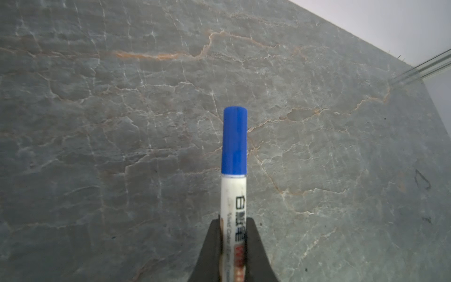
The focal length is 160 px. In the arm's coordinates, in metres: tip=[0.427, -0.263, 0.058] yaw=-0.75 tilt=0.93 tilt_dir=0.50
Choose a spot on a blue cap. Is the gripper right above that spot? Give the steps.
Blue cap: at (234, 141)
Where the gripper would land: (227, 230)
Gap right in the image ≈ -0.008 m (measured in the arm's xy plane; from this camera angle, the point appears right of the landing spot)
Gap up in the image ≈ 0.041 m
Image right, in the arm's axes = (cos(yaw), sin(yaw)) = (cos(-0.75), sin(-0.75)) = (0.732, -0.682)
Image up, in the arm's axes = (-sin(yaw), cos(yaw)) = (0.682, 0.732)
Move = gap right × image right + gap up × image up = -0.008 × (0.732, -0.682) + 0.041 × (0.682, 0.732) = (0.022, 0.035) m
New position = tip + move = (0.427, -0.263) + (0.022, 0.035) = (0.449, -0.228) m
Length of the move = √(0.022² + 0.035²) = 0.041 m
Lined up (within 0.02 m)? 0.041 ≥ 0.02, so no
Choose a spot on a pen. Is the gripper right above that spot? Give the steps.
Pen: at (234, 195)
Where the gripper would land: (227, 230)
Gap right in the image ≈ -0.005 m (measured in the arm's xy plane; from this camera angle, the point appears right of the landing spot)
Gap up in the image ≈ 0.017 m
Image right, in the arm's axes = (cos(yaw), sin(yaw)) = (cos(-0.75), sin(-0.75)) = (0.732, -0.682)
Image up, in the arm's axes = (-sin(yaw), cos(yaw)) = (0.682, 0.732)
Move = gap right × image right + gap up × image up = -0.005 × (0.732, -0.682) + 0.017 × (0.682, 0.732) = (0.008, 0.016) m
New position = tip + move = (0.427, -0.263) + (0.008, 0.016) = (0.435, -0.247) m
Length of the move = √(0.008² + 0.016²) = 0.018 m
Lined up (within 0.02 m)? 0.018 < 0.02, so yes
